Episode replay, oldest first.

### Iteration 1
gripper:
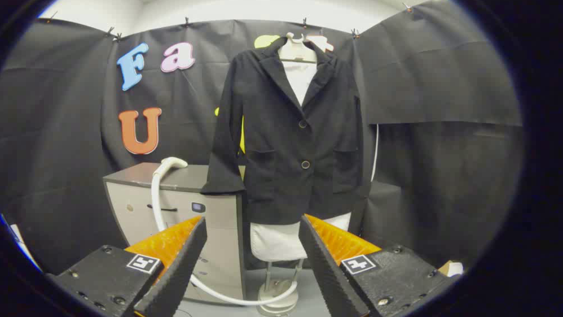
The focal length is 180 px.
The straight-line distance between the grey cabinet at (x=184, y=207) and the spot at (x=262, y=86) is 48.3 cm.

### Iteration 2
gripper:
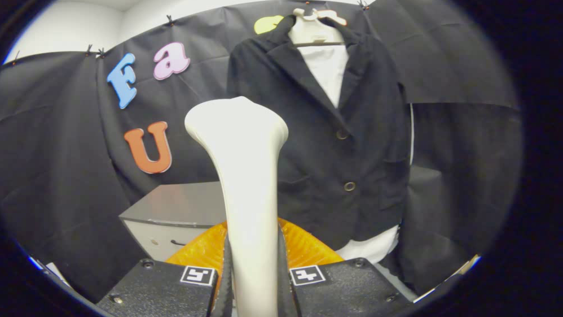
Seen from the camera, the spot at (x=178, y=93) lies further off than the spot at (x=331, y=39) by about 38.6 cm.

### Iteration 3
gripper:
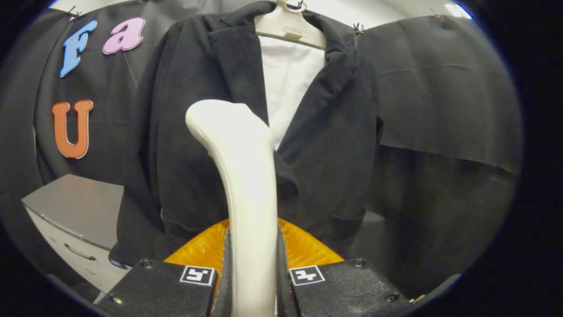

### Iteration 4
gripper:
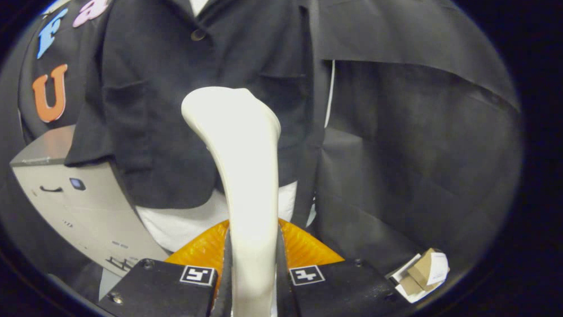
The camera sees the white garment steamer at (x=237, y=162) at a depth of 11.3 cm.
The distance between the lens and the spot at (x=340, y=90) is 77.0 cm.

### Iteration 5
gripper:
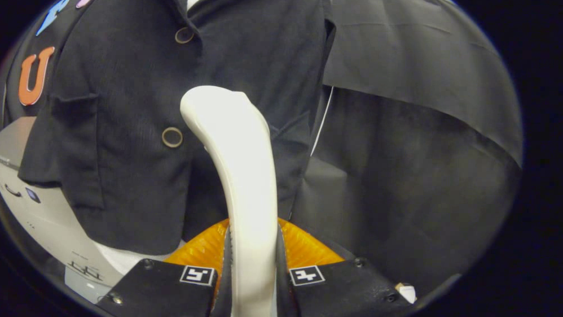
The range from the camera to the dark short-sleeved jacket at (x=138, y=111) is 11.3 cm.
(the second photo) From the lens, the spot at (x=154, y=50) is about 61.6 cm away.
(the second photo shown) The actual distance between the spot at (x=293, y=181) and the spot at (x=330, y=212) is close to 11.6 cm.
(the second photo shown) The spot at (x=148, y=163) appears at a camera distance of 78.7 cm.
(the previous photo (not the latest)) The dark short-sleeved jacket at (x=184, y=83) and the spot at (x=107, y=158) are 18.8 cm apart.
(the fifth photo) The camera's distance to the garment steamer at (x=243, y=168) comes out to 11.1 cm.
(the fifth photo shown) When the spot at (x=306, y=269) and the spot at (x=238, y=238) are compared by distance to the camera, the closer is the spot at (x=306, y=269).
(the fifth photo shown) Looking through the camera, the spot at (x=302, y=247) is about 10.0 cm away.
